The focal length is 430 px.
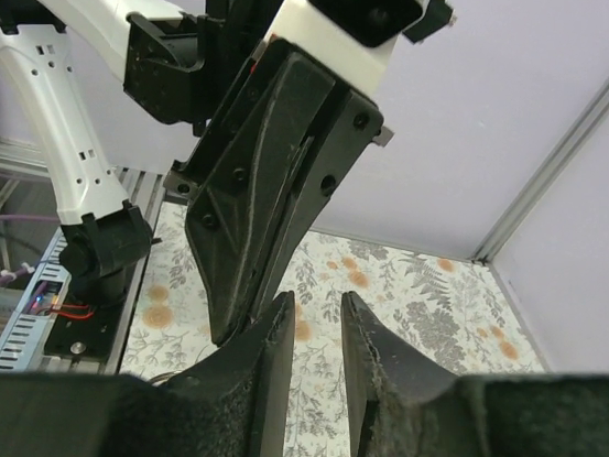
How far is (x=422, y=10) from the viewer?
17.3cm

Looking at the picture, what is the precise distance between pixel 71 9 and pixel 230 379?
1.205 ft

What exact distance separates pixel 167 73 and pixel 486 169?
736 mm

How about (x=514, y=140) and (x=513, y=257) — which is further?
(x=513, y=257)

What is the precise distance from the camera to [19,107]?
2.363 ft

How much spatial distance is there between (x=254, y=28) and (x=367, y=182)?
63.8 centimetres

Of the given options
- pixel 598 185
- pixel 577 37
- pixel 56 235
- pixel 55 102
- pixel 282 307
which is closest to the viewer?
pixel 282 307

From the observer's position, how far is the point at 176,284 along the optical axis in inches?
25.15

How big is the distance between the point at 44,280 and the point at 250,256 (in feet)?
1.679

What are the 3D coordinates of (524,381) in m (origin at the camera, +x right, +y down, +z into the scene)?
(0.018, 0.012, 0.033)

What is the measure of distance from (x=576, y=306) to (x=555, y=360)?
110 mm

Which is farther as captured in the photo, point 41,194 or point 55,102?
point 41,194

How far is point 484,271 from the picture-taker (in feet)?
3.066

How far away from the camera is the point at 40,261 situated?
0.591 m

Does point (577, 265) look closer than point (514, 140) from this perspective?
Yes

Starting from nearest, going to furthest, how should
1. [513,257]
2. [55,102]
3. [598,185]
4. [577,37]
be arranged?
[55,102], [577,37], [598,185], [513,257]

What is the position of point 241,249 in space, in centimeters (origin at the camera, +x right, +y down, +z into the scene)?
(-2.6, 0.9, 18.2)

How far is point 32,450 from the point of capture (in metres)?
0.031

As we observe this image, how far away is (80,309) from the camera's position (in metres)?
0.545

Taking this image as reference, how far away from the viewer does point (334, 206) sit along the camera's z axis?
902 millimetres

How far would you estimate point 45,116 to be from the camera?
0.439m

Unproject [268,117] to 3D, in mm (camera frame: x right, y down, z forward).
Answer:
(-15, -46, 180)

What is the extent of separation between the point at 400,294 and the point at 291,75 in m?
0.659
